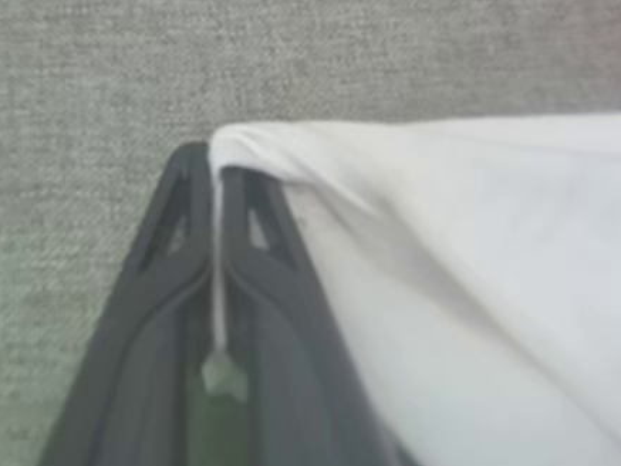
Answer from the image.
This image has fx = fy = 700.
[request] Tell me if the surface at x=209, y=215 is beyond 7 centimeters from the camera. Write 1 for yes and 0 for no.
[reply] 1
